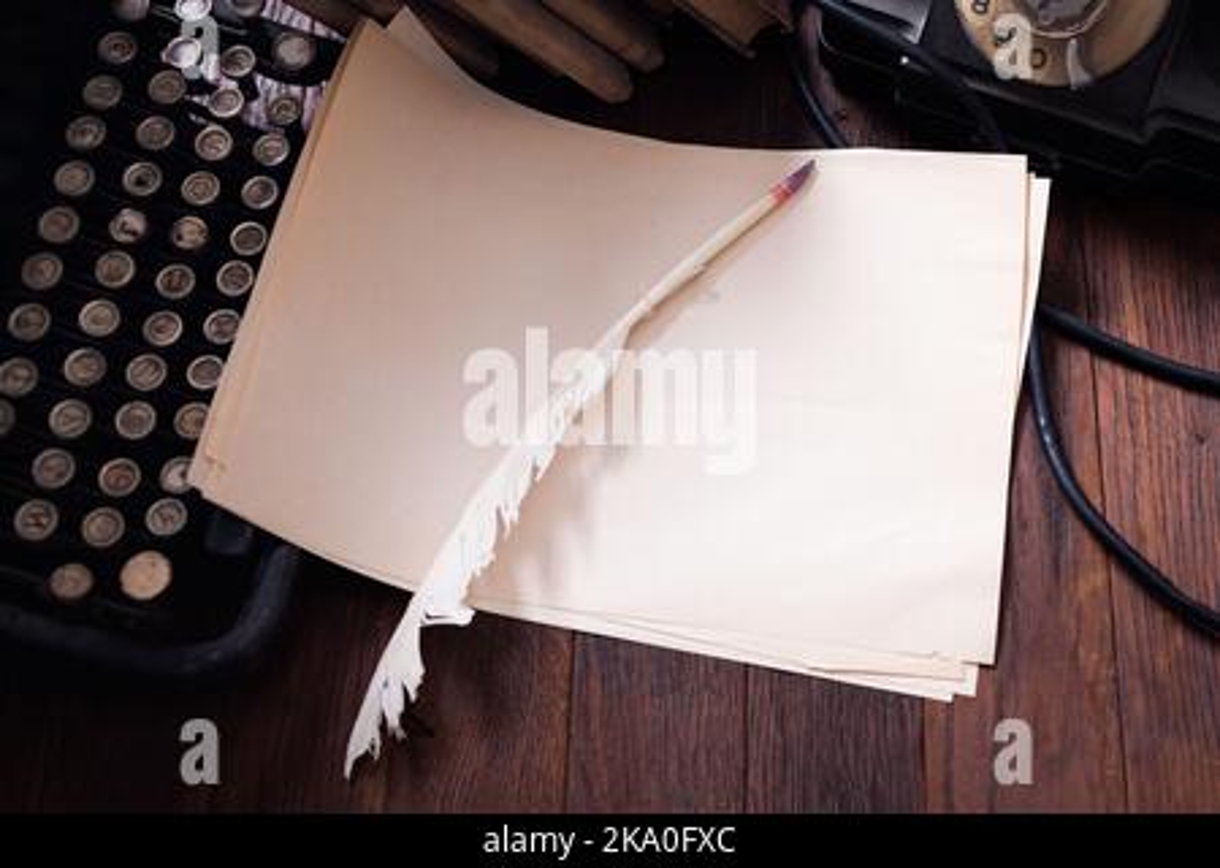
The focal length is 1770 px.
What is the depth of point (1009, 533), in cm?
64.2
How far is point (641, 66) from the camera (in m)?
0.707
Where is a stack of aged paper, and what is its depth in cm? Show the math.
Pixel: (567, 269)
Edges: (250, 310), (1007, 457)
Apparent span = sqrt((1007 - 250)^2 + (457 - 310)^2) = 771 px
Actual span ≈ 29.0 cm
Distance from the camera = focal length * actual span / apparent span = 1770 * 29.0 / 771 = 66.6 cm
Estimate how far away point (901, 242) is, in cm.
67.7
